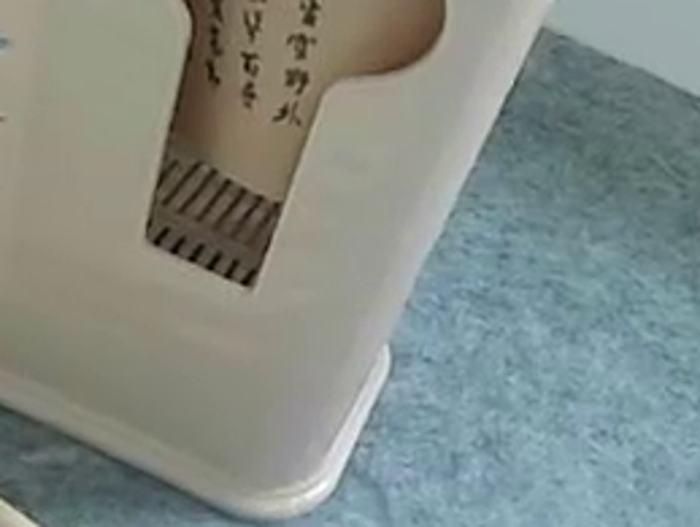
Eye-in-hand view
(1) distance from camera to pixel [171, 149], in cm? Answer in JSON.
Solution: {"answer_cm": 21.1}
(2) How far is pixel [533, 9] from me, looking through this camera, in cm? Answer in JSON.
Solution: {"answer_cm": 17.3}
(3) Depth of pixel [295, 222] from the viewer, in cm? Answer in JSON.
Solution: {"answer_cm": 20.1}
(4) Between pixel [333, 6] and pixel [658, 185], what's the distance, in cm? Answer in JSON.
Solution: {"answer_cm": 23.8}
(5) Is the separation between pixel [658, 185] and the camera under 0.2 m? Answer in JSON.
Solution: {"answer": false}
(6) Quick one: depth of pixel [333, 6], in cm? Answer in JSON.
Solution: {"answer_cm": 18.1}
